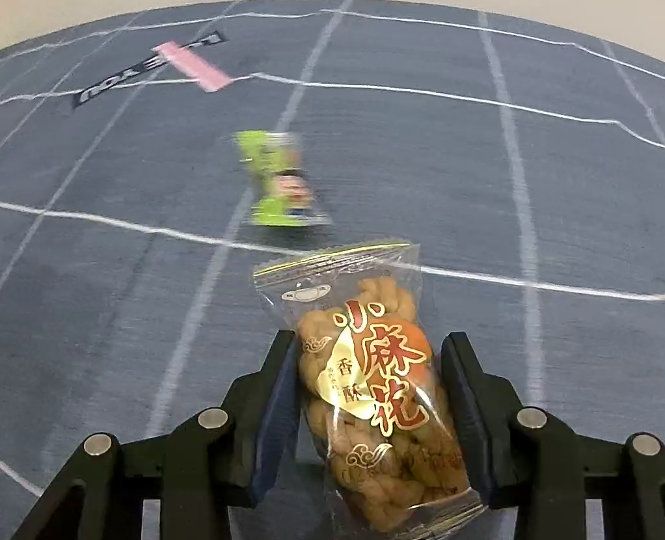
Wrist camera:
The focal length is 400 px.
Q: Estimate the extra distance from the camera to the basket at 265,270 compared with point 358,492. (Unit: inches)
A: not found
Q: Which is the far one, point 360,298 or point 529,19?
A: point 529,19
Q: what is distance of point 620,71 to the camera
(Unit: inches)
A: about 9.5 in
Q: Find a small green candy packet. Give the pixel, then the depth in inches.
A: 280,182, 6.3 in
